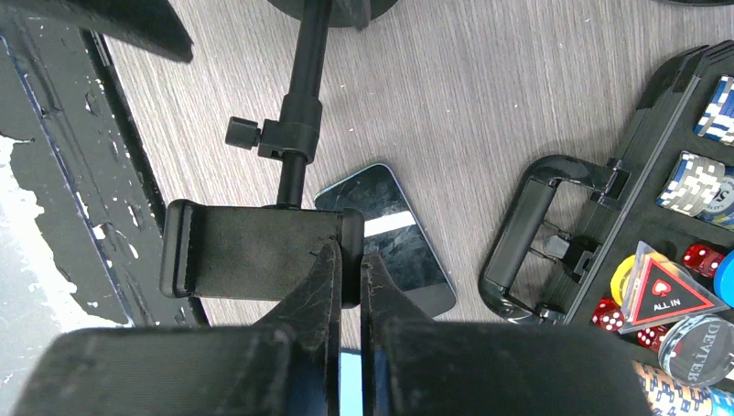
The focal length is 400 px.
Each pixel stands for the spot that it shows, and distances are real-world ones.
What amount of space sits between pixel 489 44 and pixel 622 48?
102mm

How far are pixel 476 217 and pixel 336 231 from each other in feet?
0.700

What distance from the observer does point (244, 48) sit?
12.15 inches

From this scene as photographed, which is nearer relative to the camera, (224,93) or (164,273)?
(164,273)

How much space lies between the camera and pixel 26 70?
1.028ft

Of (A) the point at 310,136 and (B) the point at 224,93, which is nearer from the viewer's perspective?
(A) the point at 310,136

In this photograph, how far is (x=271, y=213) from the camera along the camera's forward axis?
15.2 cm

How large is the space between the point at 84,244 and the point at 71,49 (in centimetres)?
16.4

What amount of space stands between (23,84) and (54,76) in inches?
1.02

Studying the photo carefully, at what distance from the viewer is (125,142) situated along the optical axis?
1.078 ft

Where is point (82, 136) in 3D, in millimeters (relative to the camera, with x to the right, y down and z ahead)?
(-239, -60, 327)

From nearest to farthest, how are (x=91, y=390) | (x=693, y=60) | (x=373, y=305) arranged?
(x=91, y=390), (x=373, y=305), (x=693, y=60)

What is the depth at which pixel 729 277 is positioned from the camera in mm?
278

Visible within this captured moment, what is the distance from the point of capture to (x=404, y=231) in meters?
0.333

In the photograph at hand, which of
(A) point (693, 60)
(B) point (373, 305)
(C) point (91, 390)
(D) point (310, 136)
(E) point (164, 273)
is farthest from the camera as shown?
(A) point (693, 60)

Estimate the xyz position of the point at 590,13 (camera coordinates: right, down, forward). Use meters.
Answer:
(0.168, -0.146, 0.297)

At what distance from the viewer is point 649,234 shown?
0.293m

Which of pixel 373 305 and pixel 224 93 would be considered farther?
pixel 224 93

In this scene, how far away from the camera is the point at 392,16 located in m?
0.301

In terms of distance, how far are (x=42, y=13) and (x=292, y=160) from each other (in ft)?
0.341

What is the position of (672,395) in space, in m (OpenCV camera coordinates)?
(0.230, 0.141, 0.297)

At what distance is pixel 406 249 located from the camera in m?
0.337

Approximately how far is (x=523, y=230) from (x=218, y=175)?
25.5 cm
